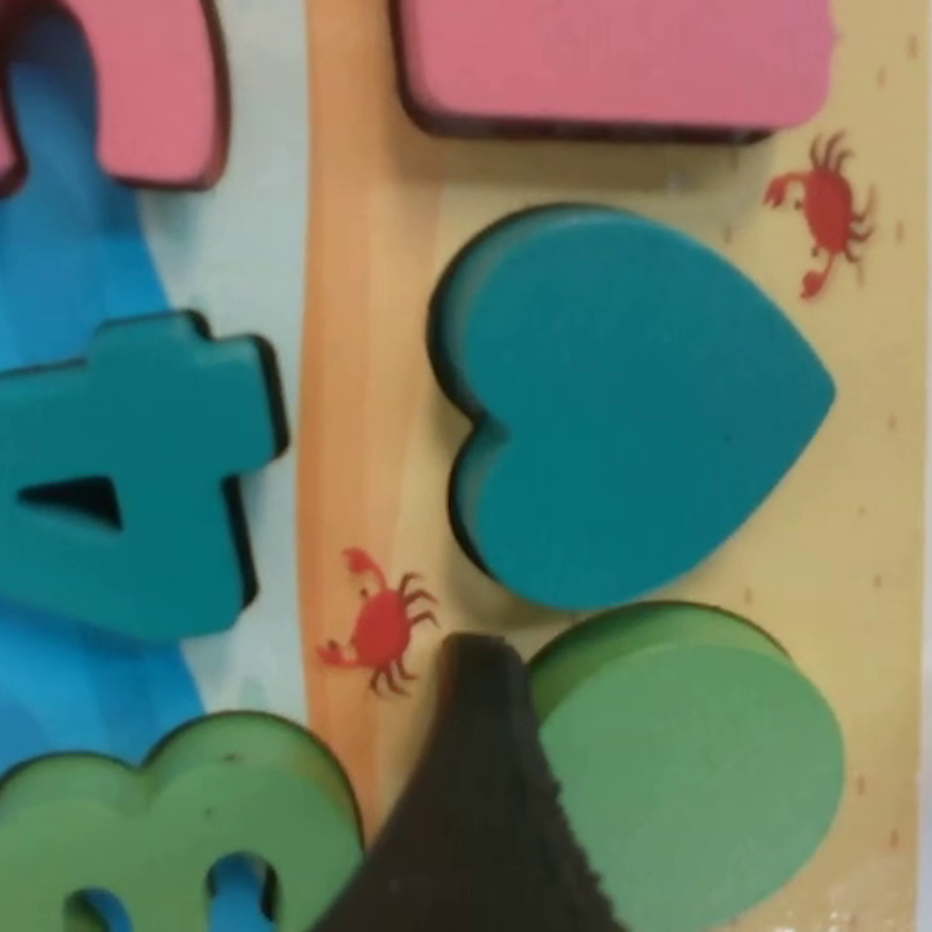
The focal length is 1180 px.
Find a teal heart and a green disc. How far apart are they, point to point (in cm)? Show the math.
Teal heart: pixel (622, 408), depth ≈ 10.9 cm
Green disc: pixel (699, 779), depth ≈ 12.3 cm
Difference in the image plane ≈ 3.9 cm
Depth difference = 12.3 - 10.9 = 1.4 cm
Distance = √(difference in the image plane² + depth difference²) = √(3.9² + 1.4²) = 4.1 cm
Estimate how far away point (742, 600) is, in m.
0.124
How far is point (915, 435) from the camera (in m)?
0.120
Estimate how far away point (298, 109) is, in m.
0.105
